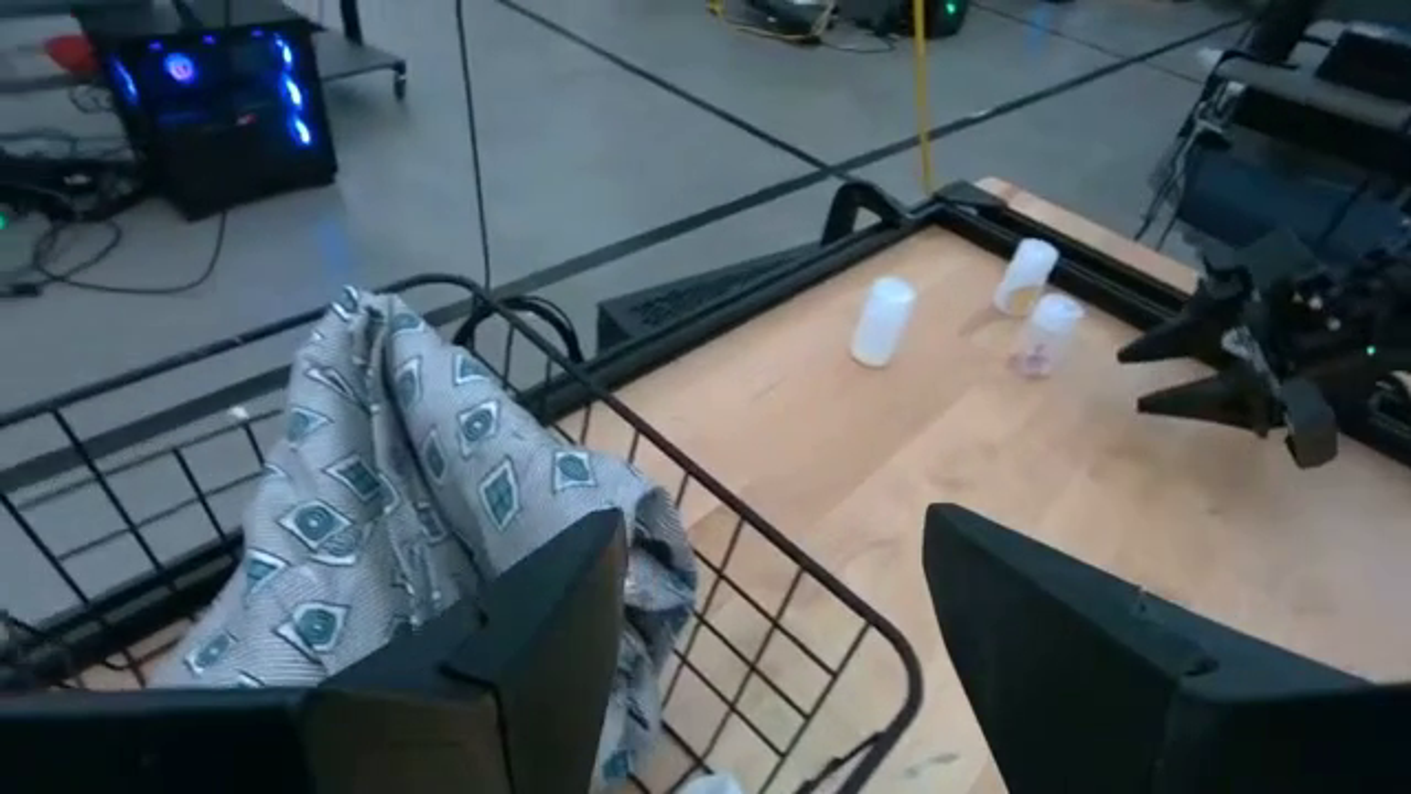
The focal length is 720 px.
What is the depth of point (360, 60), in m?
2.682
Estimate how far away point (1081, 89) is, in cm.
413.4
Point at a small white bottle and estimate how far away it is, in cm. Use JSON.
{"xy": [1037, 254], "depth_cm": 59.5}
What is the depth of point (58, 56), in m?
2.024
